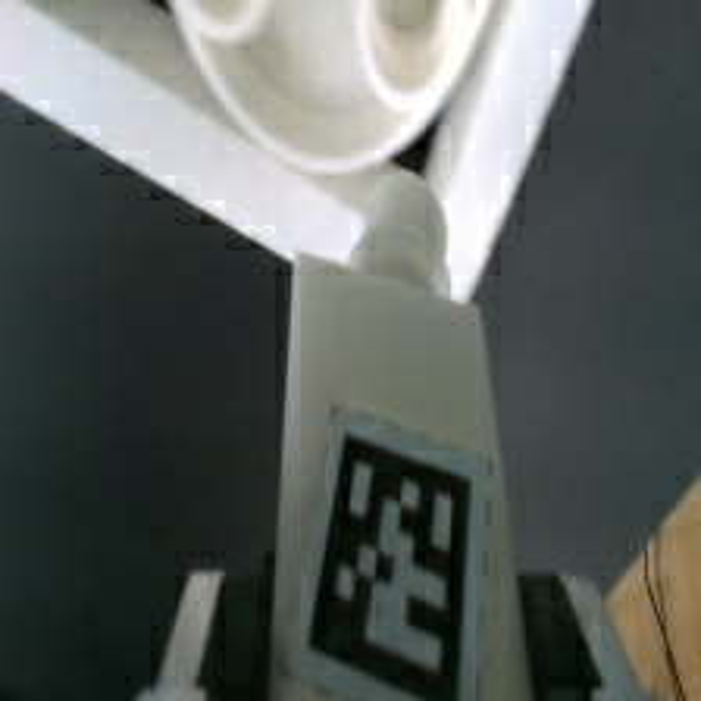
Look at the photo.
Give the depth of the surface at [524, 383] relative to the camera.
238 mm.
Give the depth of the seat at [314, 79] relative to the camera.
175 mm.
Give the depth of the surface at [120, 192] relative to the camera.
206 mm.
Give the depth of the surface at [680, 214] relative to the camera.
201 mm.
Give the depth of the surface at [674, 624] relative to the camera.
1481 mm.
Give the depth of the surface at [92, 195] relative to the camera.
207 mm.
